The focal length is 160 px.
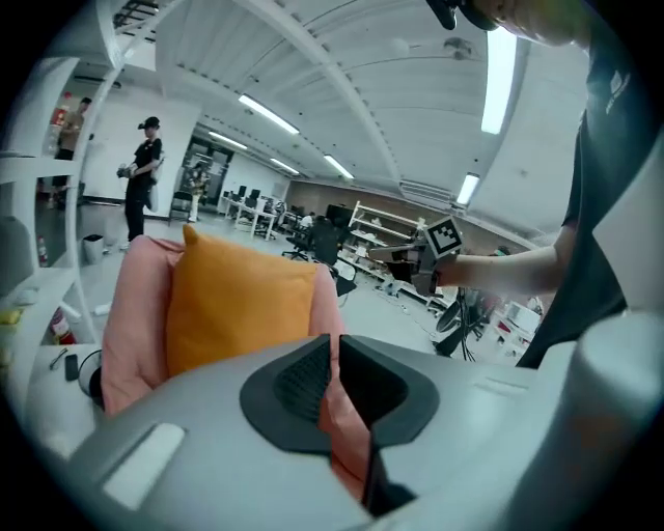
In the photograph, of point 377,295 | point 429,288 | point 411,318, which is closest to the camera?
point 429,288

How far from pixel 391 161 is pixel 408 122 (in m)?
1.221

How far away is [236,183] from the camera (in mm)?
4429

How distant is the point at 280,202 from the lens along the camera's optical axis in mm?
4411

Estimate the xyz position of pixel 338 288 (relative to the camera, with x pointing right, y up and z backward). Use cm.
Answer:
(4.8, -30.6, -163.6)

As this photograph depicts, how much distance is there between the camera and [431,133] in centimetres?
170.7

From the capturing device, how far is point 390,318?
227.0 centimetres

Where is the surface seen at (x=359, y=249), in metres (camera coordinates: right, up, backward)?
(0.535, 0.225, -3.277)

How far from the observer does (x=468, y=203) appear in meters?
2.821

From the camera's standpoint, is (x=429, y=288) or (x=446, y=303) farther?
(x=446, y=303)

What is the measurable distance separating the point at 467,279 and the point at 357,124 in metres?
3.083

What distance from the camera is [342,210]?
16.836 feet

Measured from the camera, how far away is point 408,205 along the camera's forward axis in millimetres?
4196

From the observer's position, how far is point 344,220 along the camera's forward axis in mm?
4968

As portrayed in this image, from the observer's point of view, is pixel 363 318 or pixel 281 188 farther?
pixel 281 188

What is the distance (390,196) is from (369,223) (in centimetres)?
106.9

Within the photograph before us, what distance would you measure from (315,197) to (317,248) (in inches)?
177.51

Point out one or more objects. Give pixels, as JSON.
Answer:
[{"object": "cushion", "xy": [240, 306]}]
